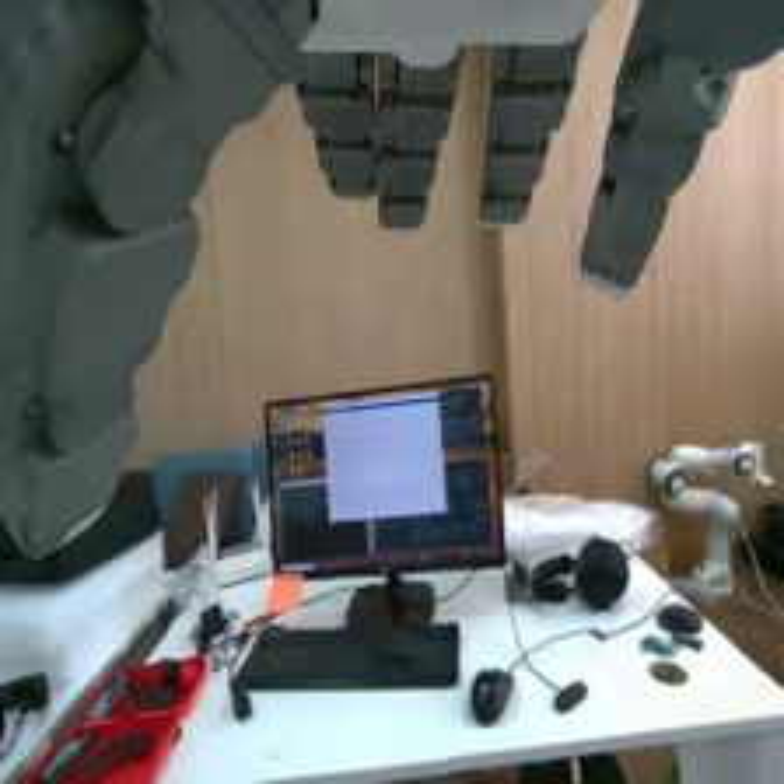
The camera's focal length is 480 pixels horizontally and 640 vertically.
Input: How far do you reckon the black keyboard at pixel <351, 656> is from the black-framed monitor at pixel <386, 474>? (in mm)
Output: 299 mm
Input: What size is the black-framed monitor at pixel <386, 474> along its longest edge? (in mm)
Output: 525 mm
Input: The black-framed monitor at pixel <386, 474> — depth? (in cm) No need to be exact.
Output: 109 cm
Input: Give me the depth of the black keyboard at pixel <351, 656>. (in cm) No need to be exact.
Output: 95 cm
